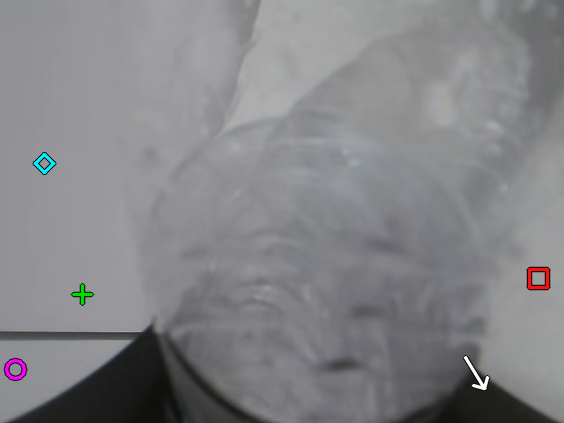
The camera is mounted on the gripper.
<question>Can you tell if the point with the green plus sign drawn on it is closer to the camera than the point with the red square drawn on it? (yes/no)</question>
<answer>No</answer>
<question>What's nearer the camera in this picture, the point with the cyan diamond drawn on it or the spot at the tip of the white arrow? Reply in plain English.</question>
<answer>Closer: the spot at the tip of the white arrow</answer>
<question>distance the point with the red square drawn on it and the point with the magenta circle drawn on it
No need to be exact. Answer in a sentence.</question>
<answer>I get 36 cm.</answer>
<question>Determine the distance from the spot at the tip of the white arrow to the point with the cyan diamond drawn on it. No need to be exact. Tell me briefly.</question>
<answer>roughly 33 cm</answer>
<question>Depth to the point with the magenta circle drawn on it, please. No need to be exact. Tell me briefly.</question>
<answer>About 33 cm from the camera.</answer>
